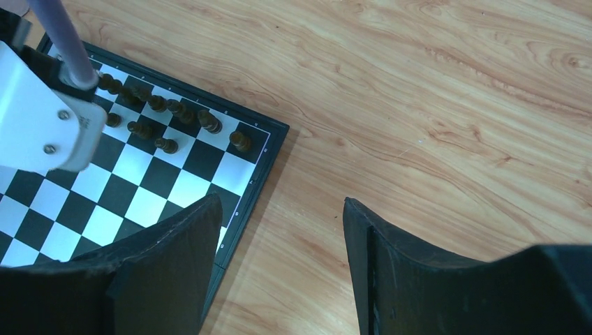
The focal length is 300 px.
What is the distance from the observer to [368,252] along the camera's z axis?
9.6 centimetres

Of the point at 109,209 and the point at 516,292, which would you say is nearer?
the point at 516,292

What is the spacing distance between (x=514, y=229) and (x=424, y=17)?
9.60 inches

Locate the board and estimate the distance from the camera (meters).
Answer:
[157, 202], 0.312 meters

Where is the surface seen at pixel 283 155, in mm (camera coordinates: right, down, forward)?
(-10, -11, 327)

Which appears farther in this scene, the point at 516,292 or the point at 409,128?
the point at 409,128

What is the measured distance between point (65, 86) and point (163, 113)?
16.1 centimetres

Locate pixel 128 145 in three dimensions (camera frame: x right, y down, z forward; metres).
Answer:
(-0.178, -0.022, 0.323)

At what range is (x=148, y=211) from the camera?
31.2 cm

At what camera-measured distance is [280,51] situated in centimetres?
34.3

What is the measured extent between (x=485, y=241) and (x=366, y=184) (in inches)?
5.08

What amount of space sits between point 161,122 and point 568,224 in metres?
0.427

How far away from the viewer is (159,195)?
1.028ft

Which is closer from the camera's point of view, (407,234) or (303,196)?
(407,234)

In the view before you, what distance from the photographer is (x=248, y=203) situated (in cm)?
30.5

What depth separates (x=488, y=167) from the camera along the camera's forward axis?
305 millimetres

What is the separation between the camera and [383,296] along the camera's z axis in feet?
0.267

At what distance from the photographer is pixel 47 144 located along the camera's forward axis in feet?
0.521
